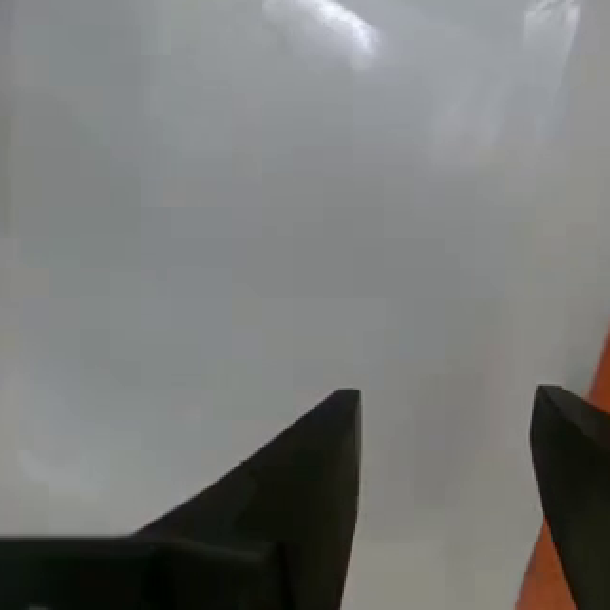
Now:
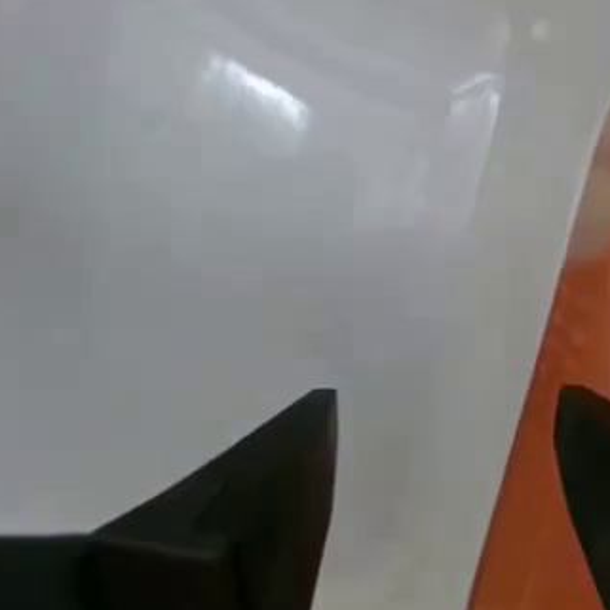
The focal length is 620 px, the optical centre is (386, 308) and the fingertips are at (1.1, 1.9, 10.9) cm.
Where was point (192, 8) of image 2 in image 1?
out of view
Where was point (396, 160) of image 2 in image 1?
[466, 90]
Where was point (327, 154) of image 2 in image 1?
[395, 83]
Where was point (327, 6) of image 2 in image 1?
out of view
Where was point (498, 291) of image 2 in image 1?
[569, 248]
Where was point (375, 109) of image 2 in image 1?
[447, 31]
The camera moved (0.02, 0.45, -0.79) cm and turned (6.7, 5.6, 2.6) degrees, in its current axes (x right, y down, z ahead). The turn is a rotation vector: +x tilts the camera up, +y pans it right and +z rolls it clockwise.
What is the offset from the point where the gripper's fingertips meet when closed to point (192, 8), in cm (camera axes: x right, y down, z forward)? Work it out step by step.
Match in image 1: out of view, so can't triangulate
Depth by eye ≈ 15.5 cm
Right of the camera = (x − centre x) × depth ÷ focal length = (192 − 386) × 15.5 ÷ 620 = -4.8 cm
Down from the camera = (y − centre y) × depth ÷ focal length = (8 − 308) × 15.5 ÷ 620 = -7.5 cm
Offset = (right, down, depth) − fingertips = (-4.8, -7.5, 15.5) − (1.1, 1.9, 10.9) = (-5.9, -9.4, 4.6) cm
Would the fingertips close on that exact spot? no
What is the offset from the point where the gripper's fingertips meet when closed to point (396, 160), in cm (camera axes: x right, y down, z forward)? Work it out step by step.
Match in image 1: (466, 90)
Lens distortion: small
Without the rotation = (466, 90) rotated by (-6.7, -5.6, -2.6) degrees = (395, 168)
Shift in y = 168 − 160 = 8 px, too small to triangulate
Depth by eye ≈ 16.8 cm
Right of the camera = (x − centre x) × depth ÷ focal length = (396 − 386) × 16.8 ÷ 620 = 0.3 cm
Down from the camera = (y − centre y) × depth ÷ focal length = (160 − 308) × 16.8 ÷ 620 = -4.0 cm
Offset = (right, down, depth) − fingertips = (0.3, -4.0, 16.8) − (1.1, 1.9, 10.9) = (-0.8, -5.9, 5.9) cm
Would the fingertips close on that exact spot? no
